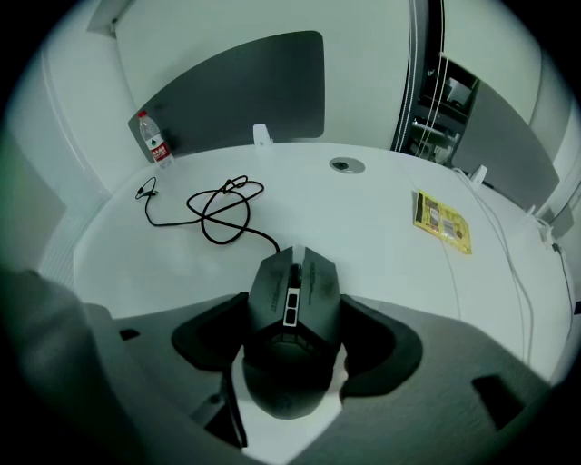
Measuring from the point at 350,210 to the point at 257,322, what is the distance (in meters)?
0.153

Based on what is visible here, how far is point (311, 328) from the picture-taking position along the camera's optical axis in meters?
0.071

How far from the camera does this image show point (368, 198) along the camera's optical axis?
0.172 metres

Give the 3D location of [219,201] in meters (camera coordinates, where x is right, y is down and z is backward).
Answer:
(-0.115, -0.044, -0.200)

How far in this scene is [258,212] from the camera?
174 mm

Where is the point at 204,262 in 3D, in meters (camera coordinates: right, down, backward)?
(-0.097, 0.038, -0.135)

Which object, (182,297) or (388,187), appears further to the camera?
(388,187)

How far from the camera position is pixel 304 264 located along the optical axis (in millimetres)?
113

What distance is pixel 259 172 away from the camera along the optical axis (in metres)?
0.240

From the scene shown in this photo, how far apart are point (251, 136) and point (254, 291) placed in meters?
0.379

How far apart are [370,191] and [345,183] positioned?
0.040 m

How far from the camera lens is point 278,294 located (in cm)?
9.5

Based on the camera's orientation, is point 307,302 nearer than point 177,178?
Yes

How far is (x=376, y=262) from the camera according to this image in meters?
0.118

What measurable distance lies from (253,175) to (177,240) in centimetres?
16.4

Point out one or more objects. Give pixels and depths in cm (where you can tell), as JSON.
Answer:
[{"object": "yellow card", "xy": [442, 219]}, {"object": "white table", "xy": [363, 227], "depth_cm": 14.4}, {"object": "dark computer mouse", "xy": [290, 300], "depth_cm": 9.5}]

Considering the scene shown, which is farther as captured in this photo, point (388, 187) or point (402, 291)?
point (388, 187)

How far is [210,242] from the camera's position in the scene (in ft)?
0.498
